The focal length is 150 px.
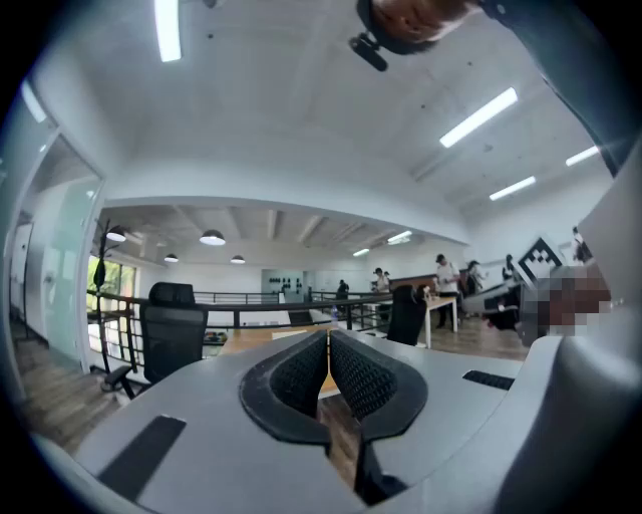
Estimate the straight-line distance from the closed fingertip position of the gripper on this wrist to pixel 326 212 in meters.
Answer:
1.985

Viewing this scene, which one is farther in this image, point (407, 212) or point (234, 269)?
point (234, 269)

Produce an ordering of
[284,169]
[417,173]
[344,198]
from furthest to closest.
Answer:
[417,173] > [344,198] > [284,169]

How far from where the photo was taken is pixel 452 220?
3384 millimetres

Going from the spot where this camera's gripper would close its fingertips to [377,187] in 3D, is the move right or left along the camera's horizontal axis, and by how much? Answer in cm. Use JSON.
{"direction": "right", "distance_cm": 89.9}

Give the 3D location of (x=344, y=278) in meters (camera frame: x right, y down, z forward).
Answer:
(0.856, 1.020, 6.726)

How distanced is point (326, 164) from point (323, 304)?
6.625ft

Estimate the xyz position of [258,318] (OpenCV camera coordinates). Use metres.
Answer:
(-2.655, 2.485, 5.447)

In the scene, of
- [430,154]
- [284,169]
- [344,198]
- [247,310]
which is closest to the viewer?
[247,310]

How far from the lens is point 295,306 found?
1.580 metres

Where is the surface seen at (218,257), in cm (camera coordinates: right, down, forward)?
(-455.3, 6.6, 564.5)

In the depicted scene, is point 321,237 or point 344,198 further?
point 321,237

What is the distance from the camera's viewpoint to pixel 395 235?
5.534 meters

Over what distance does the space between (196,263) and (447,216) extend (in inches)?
353.17

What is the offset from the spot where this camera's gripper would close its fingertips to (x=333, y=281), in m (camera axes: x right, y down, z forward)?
(0.349, 1.093, 6.571)

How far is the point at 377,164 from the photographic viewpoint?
2.584 metres

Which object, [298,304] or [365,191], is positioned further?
[365,191]

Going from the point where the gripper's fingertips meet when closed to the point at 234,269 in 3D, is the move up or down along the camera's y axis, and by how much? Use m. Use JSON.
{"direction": "down", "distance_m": 0.524}

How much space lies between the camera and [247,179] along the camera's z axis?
5.306ft

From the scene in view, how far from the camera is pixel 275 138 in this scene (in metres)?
1.890

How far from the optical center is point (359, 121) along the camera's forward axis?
200.9 cm

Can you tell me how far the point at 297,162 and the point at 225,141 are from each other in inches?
43.43

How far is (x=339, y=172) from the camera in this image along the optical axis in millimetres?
2176

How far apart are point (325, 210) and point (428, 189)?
9.985ft

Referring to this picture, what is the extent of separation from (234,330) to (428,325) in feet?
9.405

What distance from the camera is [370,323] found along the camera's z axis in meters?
3.530

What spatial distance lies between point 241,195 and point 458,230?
509.6 centimetres
